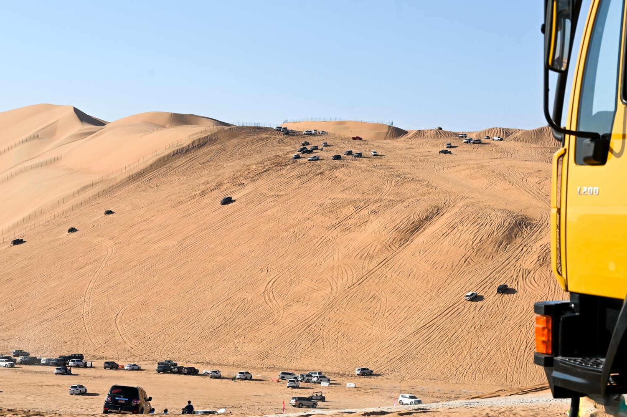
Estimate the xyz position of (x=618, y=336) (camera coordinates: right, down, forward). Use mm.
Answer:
(1970, 826, 5328)

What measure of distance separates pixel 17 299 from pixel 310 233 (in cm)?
2198

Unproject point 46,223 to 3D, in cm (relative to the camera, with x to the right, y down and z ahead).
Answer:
(-2520, 139, 7911)

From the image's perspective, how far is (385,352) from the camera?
4562 centimetres

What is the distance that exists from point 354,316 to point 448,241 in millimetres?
11198

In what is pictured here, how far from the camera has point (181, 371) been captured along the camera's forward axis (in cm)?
4100

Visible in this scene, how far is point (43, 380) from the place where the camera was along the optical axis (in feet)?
121

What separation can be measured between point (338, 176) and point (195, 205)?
1348 cm

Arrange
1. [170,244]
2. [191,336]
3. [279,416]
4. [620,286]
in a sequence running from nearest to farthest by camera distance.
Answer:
[620,286] < [279,416] < [191,336] < [170,244]

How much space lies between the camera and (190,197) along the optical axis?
77.4 m

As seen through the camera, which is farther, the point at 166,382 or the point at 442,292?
the point at 442,292

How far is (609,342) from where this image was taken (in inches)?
244

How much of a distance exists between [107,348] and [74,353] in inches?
74.7

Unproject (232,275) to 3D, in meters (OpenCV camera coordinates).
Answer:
(-5.75, 4.75, 59.11)

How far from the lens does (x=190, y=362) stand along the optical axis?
150ft

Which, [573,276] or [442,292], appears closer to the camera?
[573,276]

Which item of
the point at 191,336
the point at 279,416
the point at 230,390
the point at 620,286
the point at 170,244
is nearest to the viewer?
the point at 620,286

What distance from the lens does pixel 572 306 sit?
660cm

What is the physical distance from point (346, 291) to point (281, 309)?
4454 millimetres

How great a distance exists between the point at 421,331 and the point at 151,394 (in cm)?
1928

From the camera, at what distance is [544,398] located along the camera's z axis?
20250 millimetres

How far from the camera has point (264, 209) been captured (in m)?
70.9

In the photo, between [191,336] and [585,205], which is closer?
[585,205]
